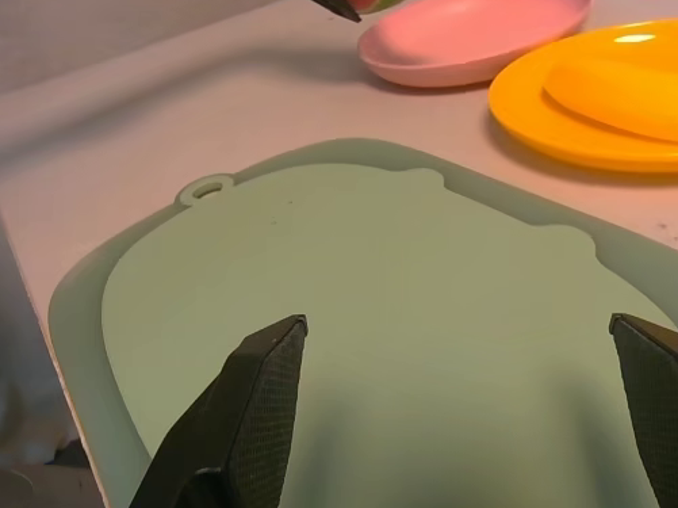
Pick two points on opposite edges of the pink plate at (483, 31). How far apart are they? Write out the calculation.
True size ≈ 17.5 cm
Edge pixels: (362, 59), (589, 8)
Size in pixels = √((589 - 362)² + (59 - 8)²) = 233 px
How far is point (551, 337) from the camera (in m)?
0.200
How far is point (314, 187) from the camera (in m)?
0.309
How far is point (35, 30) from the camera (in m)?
0.650
